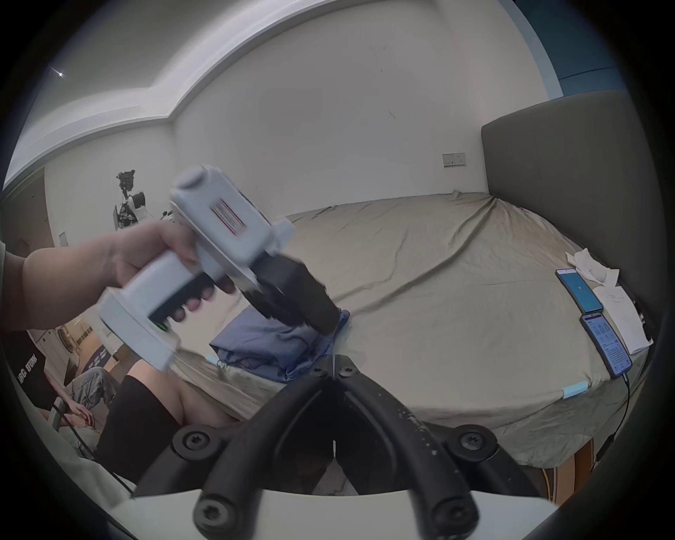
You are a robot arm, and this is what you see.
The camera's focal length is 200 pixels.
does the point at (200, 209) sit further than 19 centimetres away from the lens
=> no
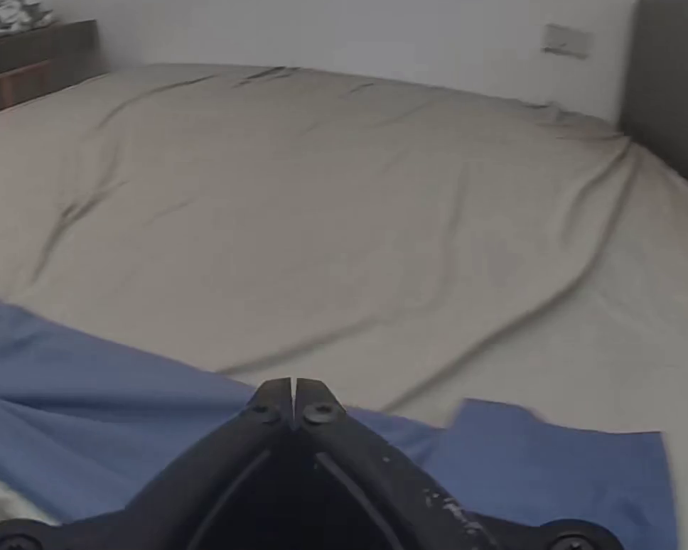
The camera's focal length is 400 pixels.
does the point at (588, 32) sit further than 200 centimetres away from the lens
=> no
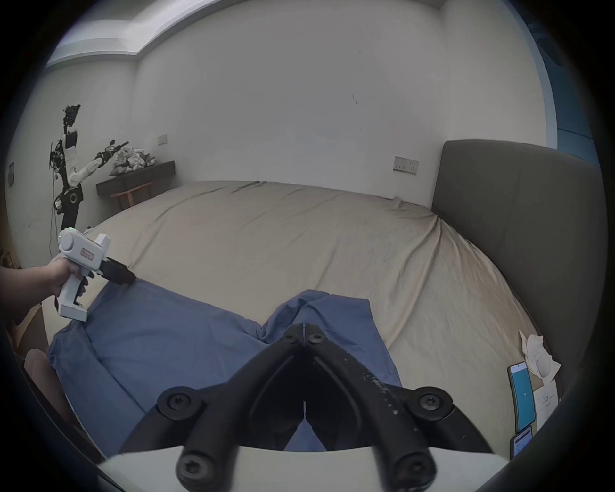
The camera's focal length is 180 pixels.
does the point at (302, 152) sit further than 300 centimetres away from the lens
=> no
